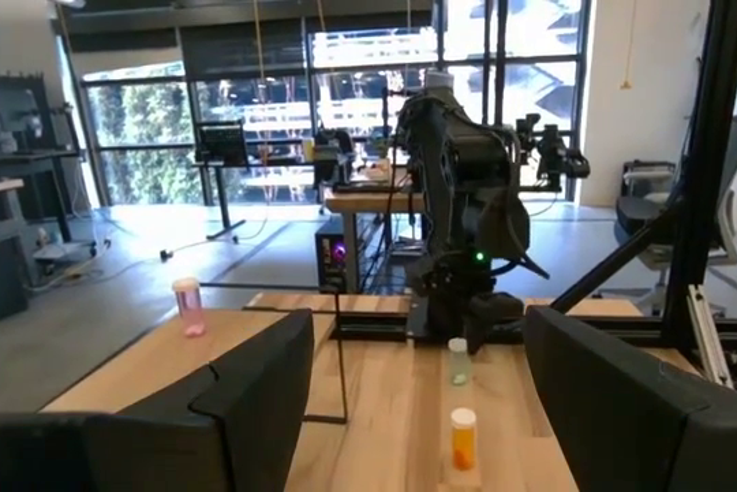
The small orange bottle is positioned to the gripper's right.
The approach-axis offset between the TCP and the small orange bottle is 11.3 in.
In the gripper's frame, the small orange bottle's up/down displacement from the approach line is 10.7 in down.
